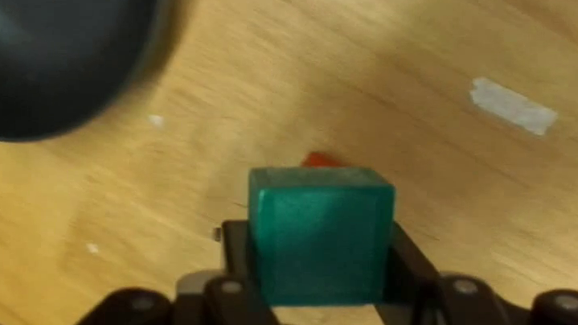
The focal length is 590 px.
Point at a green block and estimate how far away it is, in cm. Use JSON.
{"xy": [323, 243], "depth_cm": 14.9}
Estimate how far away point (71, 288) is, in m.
0.388
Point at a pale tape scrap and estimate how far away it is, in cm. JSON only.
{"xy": [514, 107], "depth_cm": 28.3}
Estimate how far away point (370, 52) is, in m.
0.289
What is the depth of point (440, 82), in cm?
28.7
